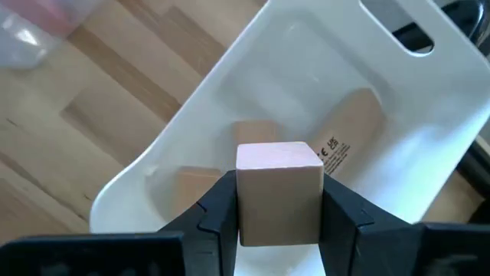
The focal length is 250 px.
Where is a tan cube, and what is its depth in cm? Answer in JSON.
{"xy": [254, 130], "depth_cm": 18.5}
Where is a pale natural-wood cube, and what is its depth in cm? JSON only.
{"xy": [279, 167], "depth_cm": 8.3}
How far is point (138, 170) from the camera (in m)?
0.13
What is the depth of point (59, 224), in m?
0.18
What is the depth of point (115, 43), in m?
0.18
